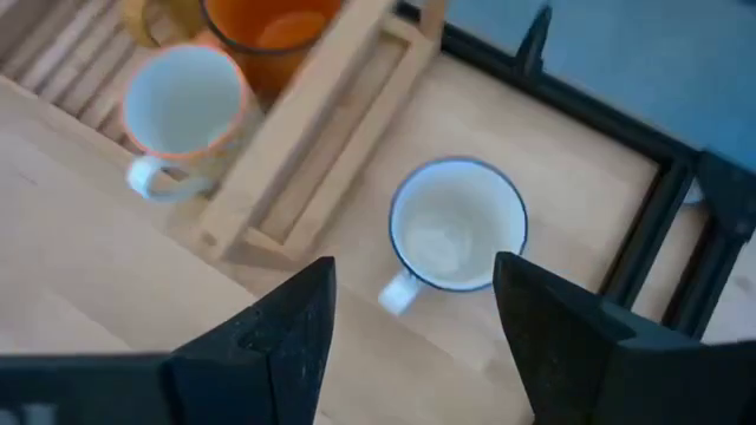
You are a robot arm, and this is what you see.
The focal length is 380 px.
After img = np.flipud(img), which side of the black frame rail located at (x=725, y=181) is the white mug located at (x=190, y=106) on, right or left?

left

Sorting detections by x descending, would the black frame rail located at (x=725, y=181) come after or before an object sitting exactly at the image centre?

before

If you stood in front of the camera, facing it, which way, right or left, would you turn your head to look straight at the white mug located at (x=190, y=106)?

right

